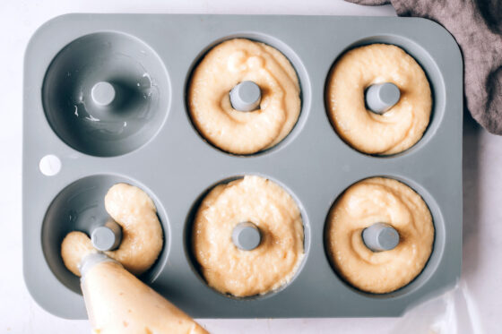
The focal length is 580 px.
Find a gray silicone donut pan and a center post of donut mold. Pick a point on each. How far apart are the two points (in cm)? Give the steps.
Gray silicone donut pan: pixel (205, 165), depth ≈ 34.9 cm
Center post of donut mold: pixel (246, 96), depth ≈ 33.5 cm
Gap across the image ≈ 4.7 cm
Depth gap = 34.9 − 33.5 = 1.4 cm
Total distance = √(gap across the image² + depth gap²) = √(4.7² + 1.4²) = 4.9 cm
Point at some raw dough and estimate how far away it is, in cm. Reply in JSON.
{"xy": [257, 260], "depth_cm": 35.1}
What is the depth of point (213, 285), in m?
0.36
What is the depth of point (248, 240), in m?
0.33
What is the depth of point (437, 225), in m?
0.36
